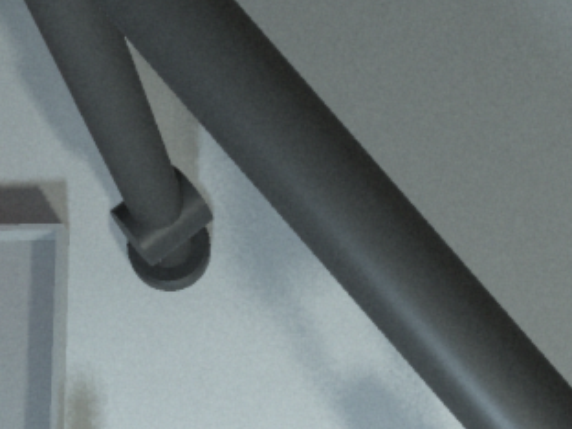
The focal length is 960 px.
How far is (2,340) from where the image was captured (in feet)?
3.214

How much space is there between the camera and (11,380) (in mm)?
968

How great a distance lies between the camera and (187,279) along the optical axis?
98.1 centimetres

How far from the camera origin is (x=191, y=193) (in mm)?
867

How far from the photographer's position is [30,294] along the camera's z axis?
0.996m

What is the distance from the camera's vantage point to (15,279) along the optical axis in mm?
999
